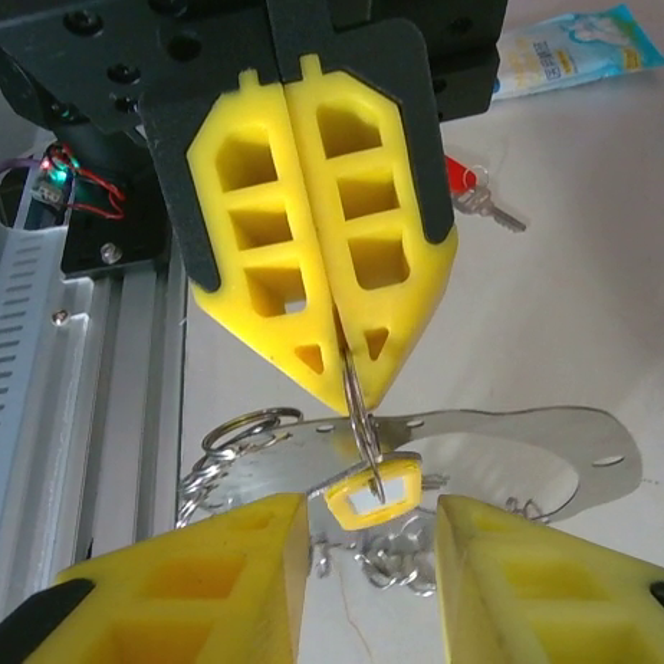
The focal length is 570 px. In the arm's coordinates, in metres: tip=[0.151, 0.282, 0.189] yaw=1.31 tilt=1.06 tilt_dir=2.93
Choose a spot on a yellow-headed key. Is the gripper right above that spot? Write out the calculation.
Yellow-headed key: at (378, 493)
Spot straight below the gripper: (399, 627)
Error right in the image ≈ 0.000 m
Error up in the image ≈ 0.013 m
Image right, in the arm's axes = (cos(yaw), sin(yaw)) = (cos(1.31), sin(1.31)) = (0.258, 0.966)
Image up, in the arm's axes = (-sin(yaw), cos(yaw)) = (-0.966, 0.258)
Move = error right · image right + error up · image up = 0.000 · (0.258, 0.966) + 0.013 · (-0.966, 0.258) = (-0.013, 0.003) m
New position = tip + move = (0.151, 0.282) + (-0.013, 0.003) = (0.138, 0.285) m
Distance to move = √((-0.013)² + 0.003²) = 0.013 m
Lined up (within 0.02 m)? 0.013 < 0.02, so yes
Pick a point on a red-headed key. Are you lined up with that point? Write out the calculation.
Red-headed key: at (469, 191)
Spot straight below the gripper: (399, 627)
Error right in the image ≈ 0.052 m
Error up in the image ≈ 0.256 m
Image right, in the arm's axes = (cos(yaw), sin(yaw)) = (cos(1.31), sin(1.31)) = (0.258, 0.966)
Image up, in the arm's axes = (-sin(yaw), cos(yaw)) = (-0.966, 0.258)
Move = error right · image right + error up · image up = 0.052 · (0.258, 0.966) + 0.256 · (-0.966, 0.258) = (-0.234, 0.116) m
New position = tip + move = (0.151, 0.282) + (-0.234, 0.116) = (-0.083, 0.398) m
Distance to move = √((-0.234)² + 0.116²) = 0.261 m
Lined up (within 0.02 m)? 0.261 ≥ 0.02, so no
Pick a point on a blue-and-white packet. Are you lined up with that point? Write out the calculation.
Blue-and-white packet: at (578, 46)
Spot straight below the gripper: (399, 627)
Error right in the image ≈ 0.144 m
Error up in the image ≈ 0.384 m
Image right, in the arm's axes = (cos(yaw), sin(yaw)) = (cos(1.31), sin(1.31)) = (0.258, 0.966)
Image up, in the arm's axes = (-sin(yaw), cos(yaw)) = (-0.966, 0.258)
Move = error right · image right + error up · image up = 0.144 · (0.258, 0.966) + 0.384 · (-0.966, 0.258) = (-0.334, 0.238) m
New position = tip + move = (0.151, 0.282) + (-0.334, 0.238) = (-0.183, 0.520) m
Distance to move = √((-0.334)² + 0.238²) = 0.410 m
Lined up (within 0.02 m)? 0.410 ≥ 0.02, so no
